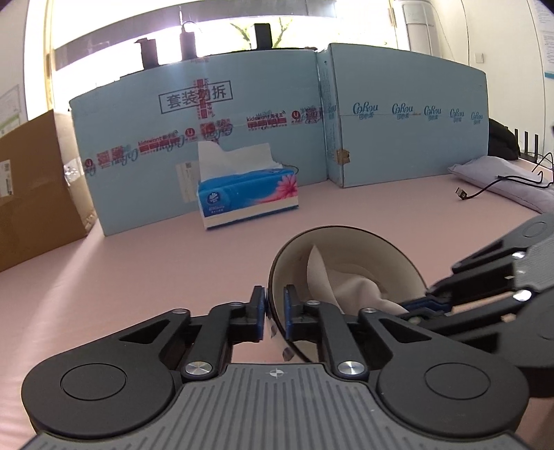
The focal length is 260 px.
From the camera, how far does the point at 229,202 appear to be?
0.39 metres

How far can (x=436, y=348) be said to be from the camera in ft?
0.20

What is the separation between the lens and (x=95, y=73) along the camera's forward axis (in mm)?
1540

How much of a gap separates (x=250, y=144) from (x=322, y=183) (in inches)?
6.77

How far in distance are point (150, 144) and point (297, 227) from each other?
298mm

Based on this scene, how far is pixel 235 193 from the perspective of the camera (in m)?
0.38

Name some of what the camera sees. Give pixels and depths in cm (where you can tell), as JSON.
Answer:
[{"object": "bowl", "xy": [381, 256], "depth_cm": 18.3}, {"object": "black cable", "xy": [502, 180]}, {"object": "cloth", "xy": [350, 284], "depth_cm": 17.5}, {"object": "pink table", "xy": [139, 277], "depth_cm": 30.3}, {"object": "blue tissue box", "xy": [248, 197], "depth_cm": 39.3}]

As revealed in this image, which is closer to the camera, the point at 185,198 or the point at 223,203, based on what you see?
the point at 223,203

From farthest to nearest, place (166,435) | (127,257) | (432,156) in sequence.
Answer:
(432,156) → (127,257) → (166,435)

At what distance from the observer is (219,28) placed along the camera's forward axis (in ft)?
6.01

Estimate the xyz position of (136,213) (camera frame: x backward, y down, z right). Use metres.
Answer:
(-0.444, -0.035, -0.267)

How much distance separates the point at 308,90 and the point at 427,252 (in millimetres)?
373

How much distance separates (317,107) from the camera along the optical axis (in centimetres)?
47.4

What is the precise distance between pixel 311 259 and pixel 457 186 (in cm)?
46.3

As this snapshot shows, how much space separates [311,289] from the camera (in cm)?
16.9

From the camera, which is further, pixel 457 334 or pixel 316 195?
pixel 316 195

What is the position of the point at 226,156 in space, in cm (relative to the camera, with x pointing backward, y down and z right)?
(-43.7, -13.3, -8.7)

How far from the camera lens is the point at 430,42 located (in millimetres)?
1345
